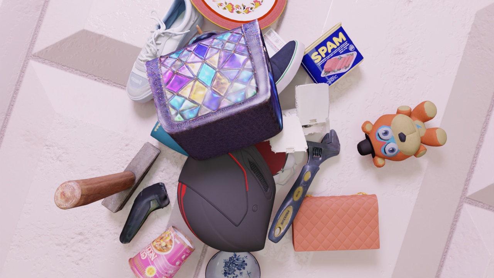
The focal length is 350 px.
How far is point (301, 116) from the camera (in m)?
0.613
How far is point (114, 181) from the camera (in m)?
0.604
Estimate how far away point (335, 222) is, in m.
0.711
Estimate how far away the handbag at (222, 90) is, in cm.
60.7
